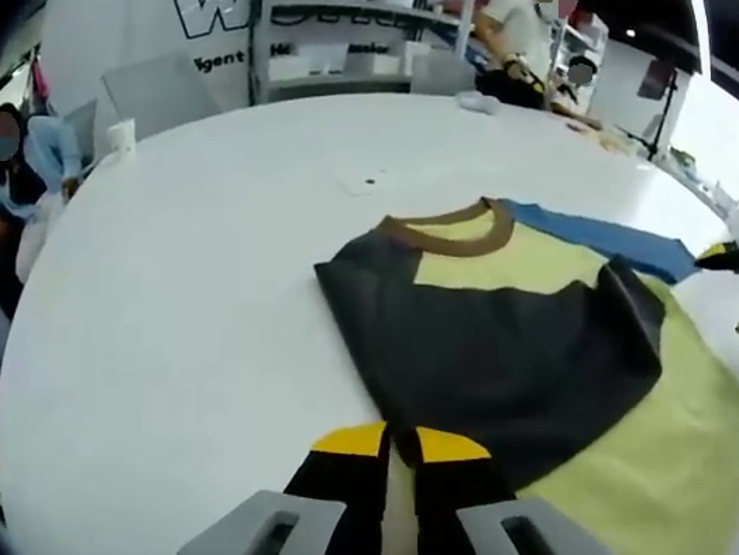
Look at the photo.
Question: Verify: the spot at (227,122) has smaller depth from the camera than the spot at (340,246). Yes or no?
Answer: no

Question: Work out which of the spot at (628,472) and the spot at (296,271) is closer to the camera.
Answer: the spot at (628,472)

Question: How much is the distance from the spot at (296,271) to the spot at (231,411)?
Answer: 0.110 meters

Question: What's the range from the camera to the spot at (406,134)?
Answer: 0.475 meters

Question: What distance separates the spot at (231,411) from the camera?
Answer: 0.135 meters

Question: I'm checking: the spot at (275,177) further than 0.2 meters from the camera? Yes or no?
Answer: yes

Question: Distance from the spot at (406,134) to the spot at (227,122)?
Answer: 0.408 meters

